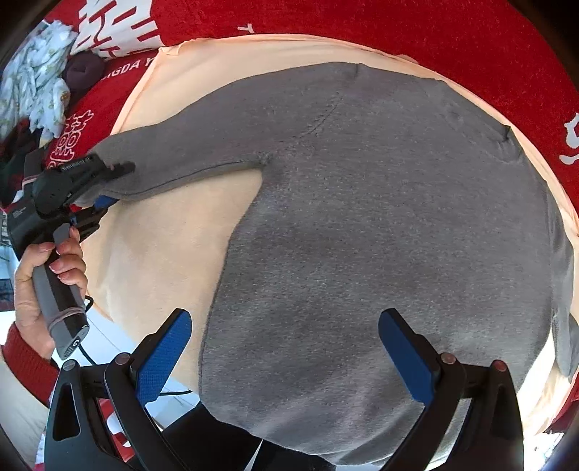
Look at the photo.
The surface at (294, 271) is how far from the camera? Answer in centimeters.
17.1 cm
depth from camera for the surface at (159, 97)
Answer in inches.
10.5 in
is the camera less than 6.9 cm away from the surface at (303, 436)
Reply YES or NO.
NO
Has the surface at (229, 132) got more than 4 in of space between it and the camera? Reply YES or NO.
YES
